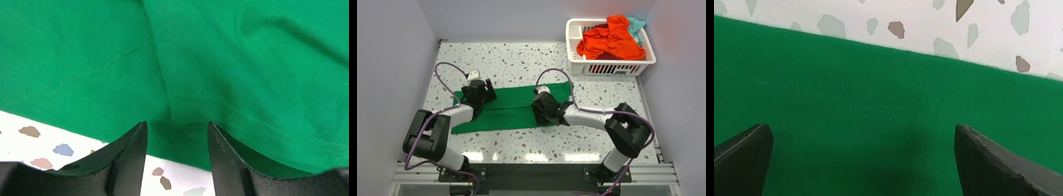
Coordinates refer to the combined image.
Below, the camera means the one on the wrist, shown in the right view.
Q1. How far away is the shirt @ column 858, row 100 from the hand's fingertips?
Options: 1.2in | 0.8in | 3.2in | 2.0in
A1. 1.2in

